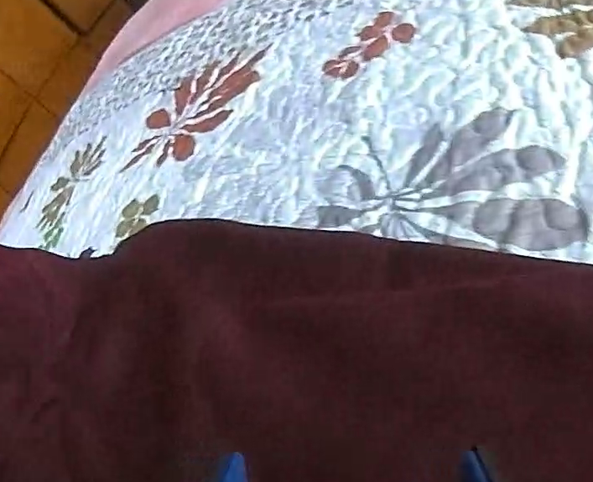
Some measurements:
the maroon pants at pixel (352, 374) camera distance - 190 millimetres
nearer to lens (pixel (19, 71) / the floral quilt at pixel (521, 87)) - the floral quilt at pixel (521, 87)
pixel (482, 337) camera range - 167 millimetres
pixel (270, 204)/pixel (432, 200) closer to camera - pixel (432, 200)
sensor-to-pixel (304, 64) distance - 411 millimetres
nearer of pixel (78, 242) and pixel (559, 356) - pixel (559, 356)
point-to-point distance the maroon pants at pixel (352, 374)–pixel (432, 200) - 107 millimetres
